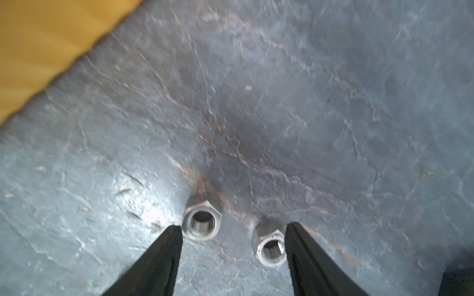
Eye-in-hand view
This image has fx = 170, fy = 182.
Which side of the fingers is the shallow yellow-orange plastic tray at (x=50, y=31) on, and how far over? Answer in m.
left by 0.091 m
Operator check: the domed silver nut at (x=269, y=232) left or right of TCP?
right
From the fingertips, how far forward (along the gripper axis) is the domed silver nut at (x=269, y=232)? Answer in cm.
approx. 1.3 cm
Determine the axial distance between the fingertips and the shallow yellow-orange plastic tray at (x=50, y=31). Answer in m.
approx. 0.032 m
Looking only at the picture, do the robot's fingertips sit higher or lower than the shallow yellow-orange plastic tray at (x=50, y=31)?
lower
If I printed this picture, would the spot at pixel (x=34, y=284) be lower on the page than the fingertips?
yes
